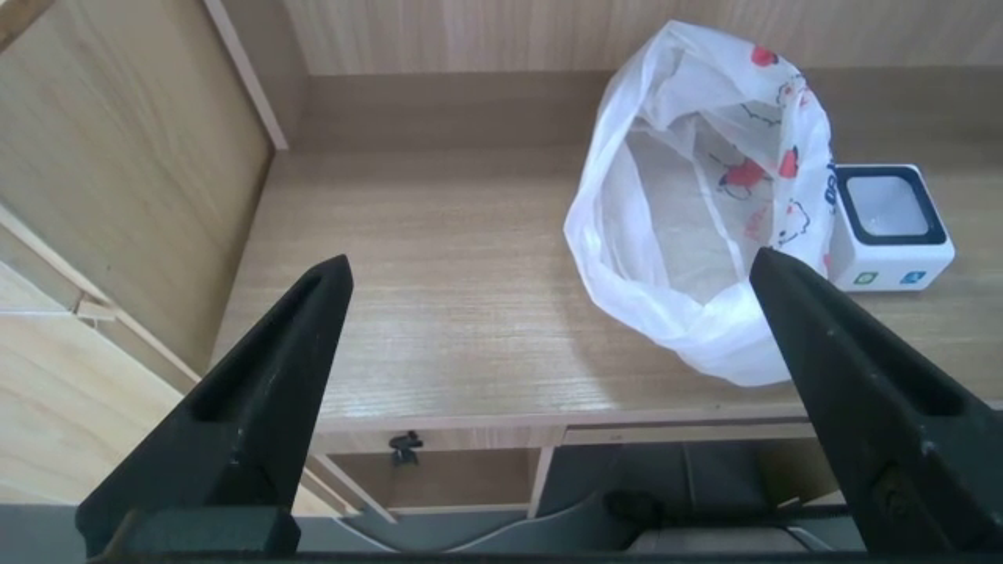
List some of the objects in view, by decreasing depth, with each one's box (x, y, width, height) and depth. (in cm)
- white plastic bag: [564, 22, 271, 363]; 58.8 cm
- white box: [829, 164, 125, 127]; 46.8 cm

